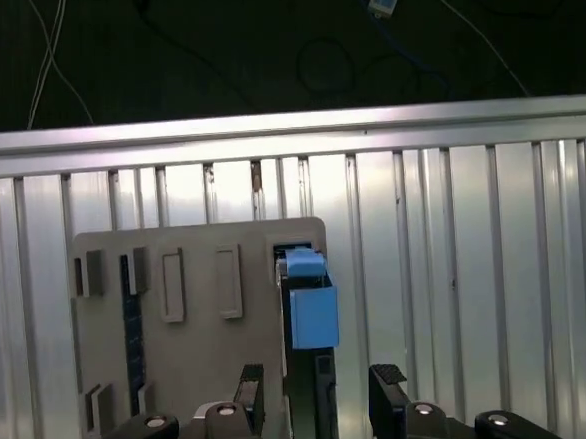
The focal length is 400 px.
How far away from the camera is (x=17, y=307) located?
32.8 cm

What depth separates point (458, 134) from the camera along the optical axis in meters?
0.34

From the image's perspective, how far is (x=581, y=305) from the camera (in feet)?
1.10

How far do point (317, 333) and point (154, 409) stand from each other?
0.22m

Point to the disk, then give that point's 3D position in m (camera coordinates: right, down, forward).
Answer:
(307, 308), at (0.006, 0.039, 0.172)

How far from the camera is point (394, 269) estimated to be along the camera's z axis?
13.16 inches

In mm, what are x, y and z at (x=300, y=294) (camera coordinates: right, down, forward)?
(3, 33, 172)

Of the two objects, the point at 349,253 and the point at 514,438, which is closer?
the point at 514,438

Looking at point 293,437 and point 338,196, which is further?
point 338,196

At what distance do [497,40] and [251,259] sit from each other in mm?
1215

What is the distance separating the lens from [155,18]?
1.16m

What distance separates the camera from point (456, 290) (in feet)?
1.10

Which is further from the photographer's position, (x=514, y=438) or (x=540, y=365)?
(x=540, y=365)

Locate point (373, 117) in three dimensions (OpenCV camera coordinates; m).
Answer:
(0.067, -0.085, 0.333)

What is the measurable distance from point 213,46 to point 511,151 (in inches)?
40.61

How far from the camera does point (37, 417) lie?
0.33 m

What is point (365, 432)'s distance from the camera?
330mm

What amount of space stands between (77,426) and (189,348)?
0.393ft
